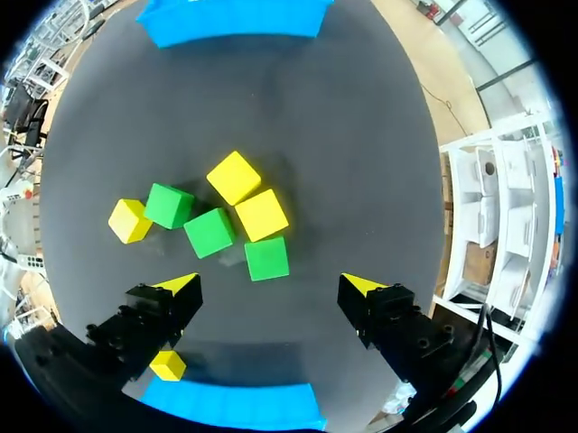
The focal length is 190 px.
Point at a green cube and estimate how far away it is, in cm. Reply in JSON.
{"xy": [267, 262], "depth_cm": 13.2}
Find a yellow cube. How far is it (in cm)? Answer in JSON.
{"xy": [233, 178], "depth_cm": 13.1}
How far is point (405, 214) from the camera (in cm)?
16.5
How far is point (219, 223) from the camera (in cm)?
13.1
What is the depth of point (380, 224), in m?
0.16
